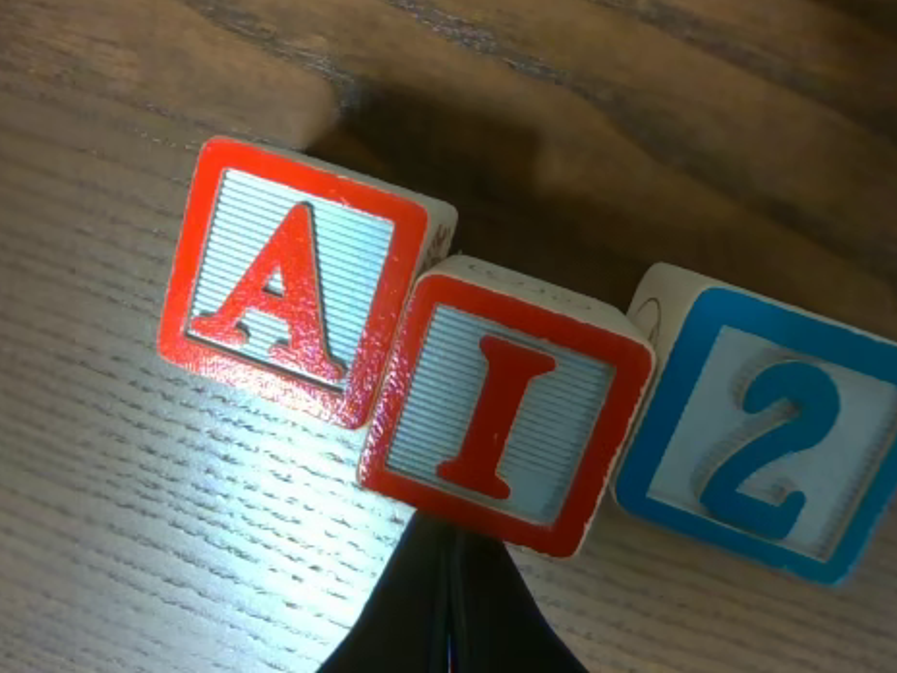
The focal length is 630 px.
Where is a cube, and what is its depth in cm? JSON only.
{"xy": [797, 403], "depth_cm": 7.1}
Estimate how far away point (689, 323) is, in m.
0.071
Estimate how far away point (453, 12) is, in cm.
9.8
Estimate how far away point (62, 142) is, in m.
0.110
